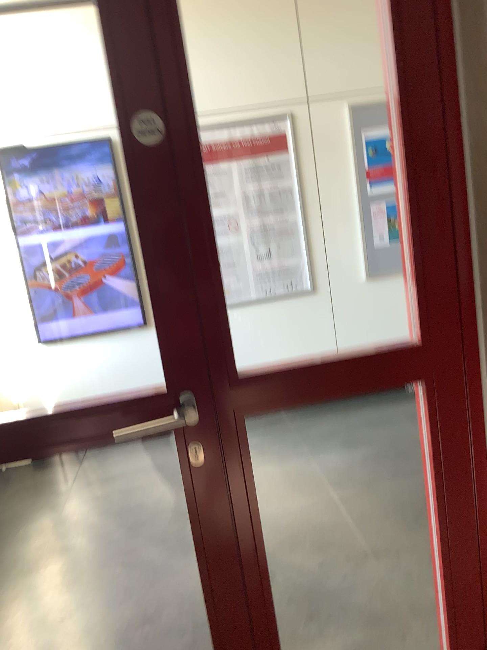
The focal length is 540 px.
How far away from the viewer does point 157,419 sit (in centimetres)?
111

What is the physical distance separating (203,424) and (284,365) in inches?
8.3

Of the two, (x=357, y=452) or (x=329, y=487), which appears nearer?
(x=329, y=487)

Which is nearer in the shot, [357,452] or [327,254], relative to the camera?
[357,452]

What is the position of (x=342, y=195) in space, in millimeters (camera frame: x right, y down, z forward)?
(691, -899, 3809)

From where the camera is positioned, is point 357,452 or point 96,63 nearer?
point 357,452

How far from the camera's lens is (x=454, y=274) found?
1154 mm

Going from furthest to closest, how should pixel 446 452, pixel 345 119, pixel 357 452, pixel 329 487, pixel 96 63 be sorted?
pixel 345 119
pixel 96 63
pixel 357 452
pixel 329 487
pixel 446 452

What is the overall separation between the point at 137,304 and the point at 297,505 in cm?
173

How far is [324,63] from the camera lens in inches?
144

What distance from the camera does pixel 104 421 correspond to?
109 cm

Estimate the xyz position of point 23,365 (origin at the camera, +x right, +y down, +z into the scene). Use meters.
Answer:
(-1.51, 0.29, 3.68)

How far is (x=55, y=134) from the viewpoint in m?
3.49

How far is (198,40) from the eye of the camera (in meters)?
3.52

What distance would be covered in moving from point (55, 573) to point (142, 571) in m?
0.42

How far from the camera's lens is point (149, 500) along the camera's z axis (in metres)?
3.00

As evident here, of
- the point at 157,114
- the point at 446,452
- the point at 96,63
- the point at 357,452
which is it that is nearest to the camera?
the point at 157,114

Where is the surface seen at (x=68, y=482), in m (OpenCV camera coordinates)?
(-1.10, 0.99, 3.36)

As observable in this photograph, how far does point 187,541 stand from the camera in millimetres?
2529

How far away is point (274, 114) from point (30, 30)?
1.61 meters

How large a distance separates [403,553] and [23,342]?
8.87 feet

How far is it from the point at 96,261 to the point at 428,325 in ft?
9.31

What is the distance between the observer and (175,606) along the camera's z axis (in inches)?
83.2
